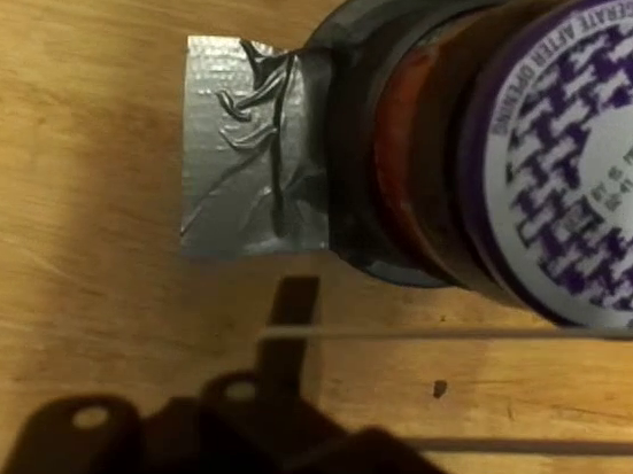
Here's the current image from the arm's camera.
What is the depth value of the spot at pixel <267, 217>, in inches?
10.9 inches
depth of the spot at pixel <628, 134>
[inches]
5.4 inches
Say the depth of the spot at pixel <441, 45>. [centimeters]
17.4 centimeters
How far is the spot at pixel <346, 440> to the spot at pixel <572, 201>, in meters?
0.064 meters
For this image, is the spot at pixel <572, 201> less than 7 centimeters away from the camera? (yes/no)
no
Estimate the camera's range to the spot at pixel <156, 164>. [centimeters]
27.2 centimeters
